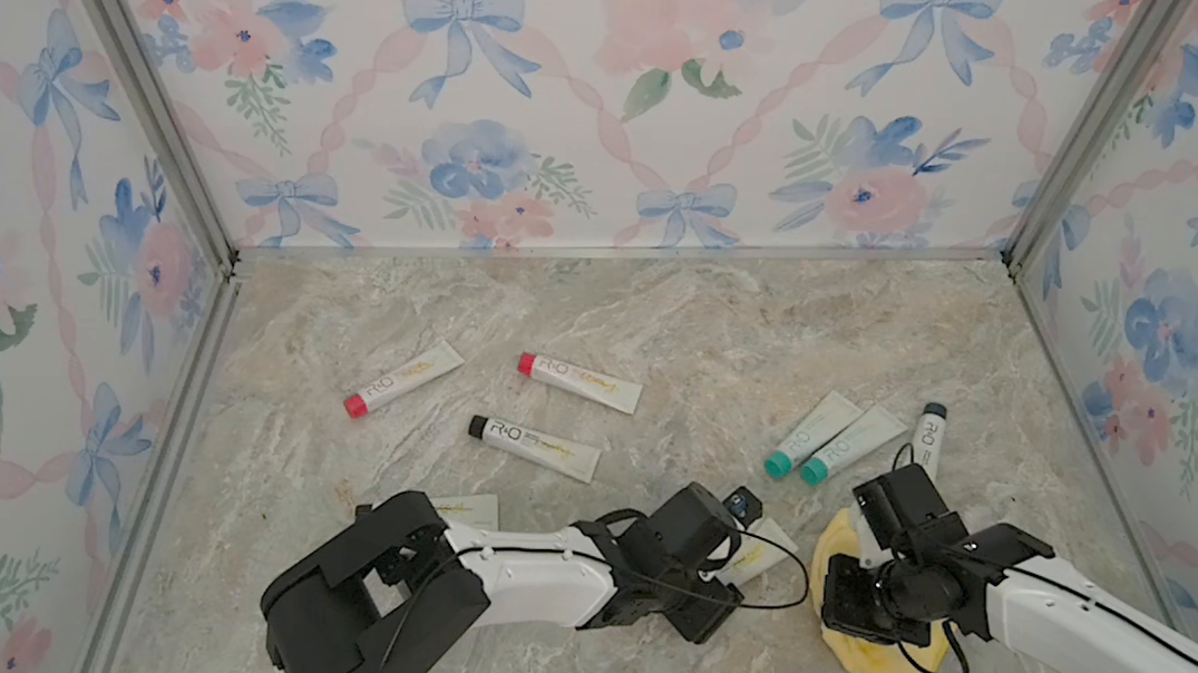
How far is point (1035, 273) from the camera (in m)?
1.239
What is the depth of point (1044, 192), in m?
1.163
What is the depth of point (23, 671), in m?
0.825
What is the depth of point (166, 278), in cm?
113.0
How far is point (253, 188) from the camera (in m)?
1.174
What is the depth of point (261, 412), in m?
1.064
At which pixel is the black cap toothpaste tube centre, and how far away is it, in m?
(571, 458), 1.020 m
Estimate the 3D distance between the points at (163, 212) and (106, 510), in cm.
39.4
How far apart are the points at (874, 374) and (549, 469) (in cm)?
45.1
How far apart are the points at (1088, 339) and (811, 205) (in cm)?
40.5
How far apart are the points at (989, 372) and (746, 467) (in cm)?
37.0
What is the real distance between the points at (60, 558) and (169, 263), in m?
0.425
